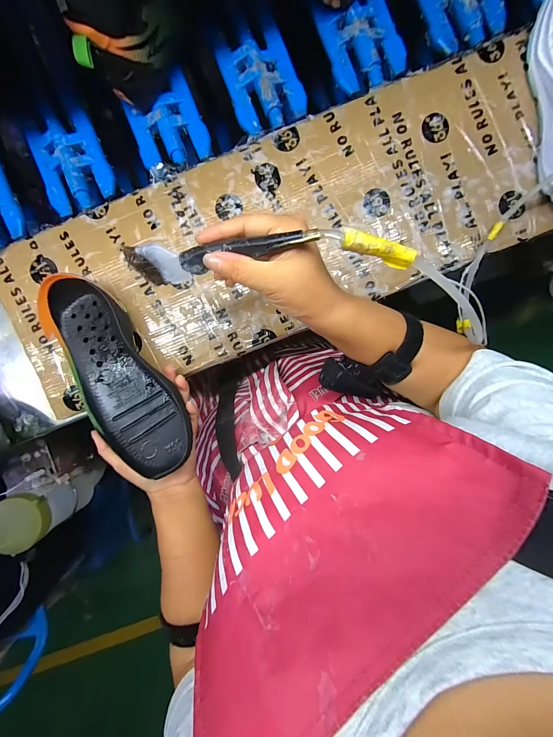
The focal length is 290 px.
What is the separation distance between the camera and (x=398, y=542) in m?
0.163

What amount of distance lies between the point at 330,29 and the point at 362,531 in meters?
0.586

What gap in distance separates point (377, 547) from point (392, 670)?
5.0 centimetres

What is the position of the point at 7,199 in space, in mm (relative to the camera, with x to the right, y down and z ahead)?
(-377, -237, 404)

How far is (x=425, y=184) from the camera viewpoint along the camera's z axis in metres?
0.356

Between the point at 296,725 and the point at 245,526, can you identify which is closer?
the point at 296,725

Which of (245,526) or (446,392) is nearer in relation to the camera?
(245,526)

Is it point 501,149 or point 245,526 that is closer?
point 245,526

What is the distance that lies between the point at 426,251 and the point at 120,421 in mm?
427

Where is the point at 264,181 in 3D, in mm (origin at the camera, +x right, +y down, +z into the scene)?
(-15, -231, 357)

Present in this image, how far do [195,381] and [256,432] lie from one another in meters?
0.187

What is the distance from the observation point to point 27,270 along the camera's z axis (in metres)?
0.365

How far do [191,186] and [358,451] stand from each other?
361 millimetres

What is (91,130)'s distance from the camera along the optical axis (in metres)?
0.397

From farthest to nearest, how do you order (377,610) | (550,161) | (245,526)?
(550,161), (245,526), (377,610)

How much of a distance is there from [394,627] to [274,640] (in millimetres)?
68

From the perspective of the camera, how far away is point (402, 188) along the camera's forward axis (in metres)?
0.355

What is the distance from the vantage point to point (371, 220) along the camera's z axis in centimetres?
36.1

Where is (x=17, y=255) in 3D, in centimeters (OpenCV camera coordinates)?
(-32.7, -14.2, 36.3)

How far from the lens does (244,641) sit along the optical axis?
0.172 meters

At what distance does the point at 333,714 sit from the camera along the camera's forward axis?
0.436 feet

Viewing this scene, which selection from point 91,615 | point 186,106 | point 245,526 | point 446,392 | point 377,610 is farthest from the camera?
point 91,615

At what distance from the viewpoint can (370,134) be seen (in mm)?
351
